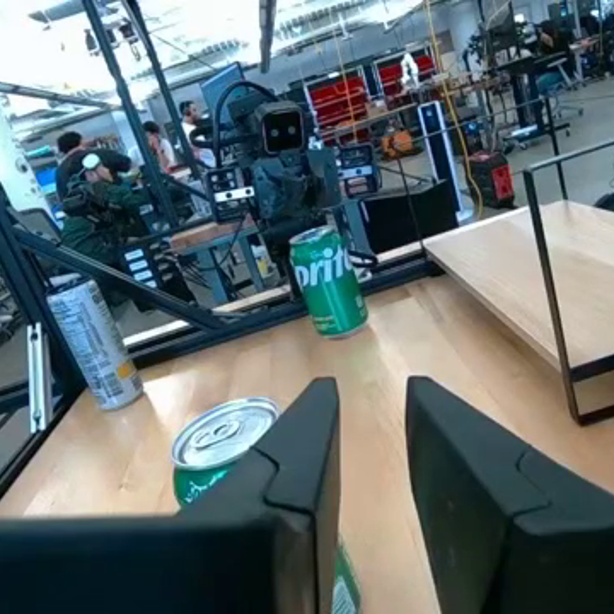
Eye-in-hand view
right or left: where does the white can at pixel (77, 306) have to go to get to the green can at pixel (222, 434)?
[A] left
[B] right
[B] right

Which way does the green can at pixel (222, 434) have to go in the picture to reach the white can at pixel (77, 306)? Up or down?
[A] down
[B] up
[B] up

Is the white can at pixel (77, 306) narrow enough to fit between fingers that open to 3 cm?
[A] Yes
[B] No
[B] No

